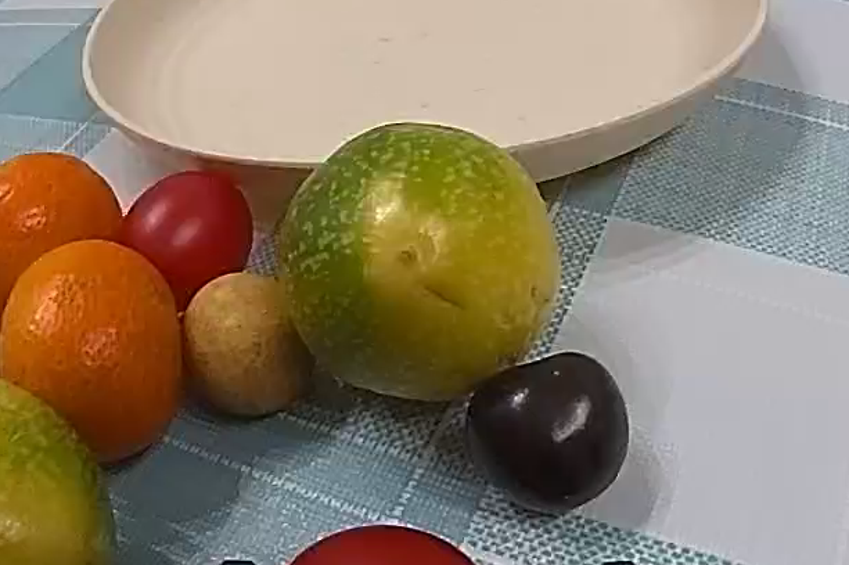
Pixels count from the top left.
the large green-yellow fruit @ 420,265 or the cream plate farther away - the cream plate
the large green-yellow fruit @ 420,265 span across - 4.4 cm
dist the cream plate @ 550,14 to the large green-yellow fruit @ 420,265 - 16.0 cm
